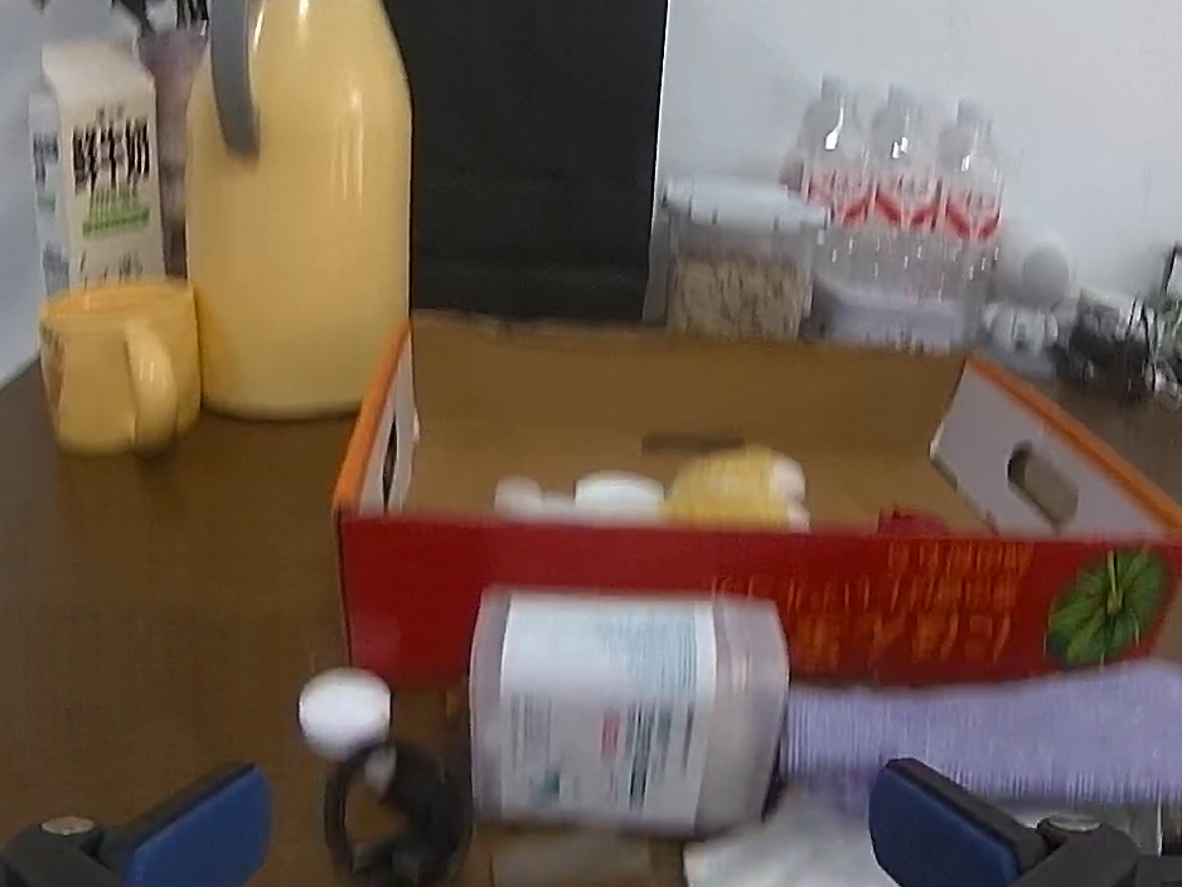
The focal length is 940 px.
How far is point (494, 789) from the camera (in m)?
0.259
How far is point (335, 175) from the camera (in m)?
0.493
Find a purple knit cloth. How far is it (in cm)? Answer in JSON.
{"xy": [1148, 731], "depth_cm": 21.0}
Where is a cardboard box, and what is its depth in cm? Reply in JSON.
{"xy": [973, 538], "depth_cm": 30.7}
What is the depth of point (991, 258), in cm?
74.4
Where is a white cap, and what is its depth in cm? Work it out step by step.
Pixel: (343, 708)
Opposite edges: (299, 715), (390, 715)
Size in pixels = 390 − 299 = 91 px
Physical size ≈ 3.0 cm
Distance from the camera = focal length × physical size ÷ size in pixels = 940 × 3.0 ÷ 91 = 31.0 cm
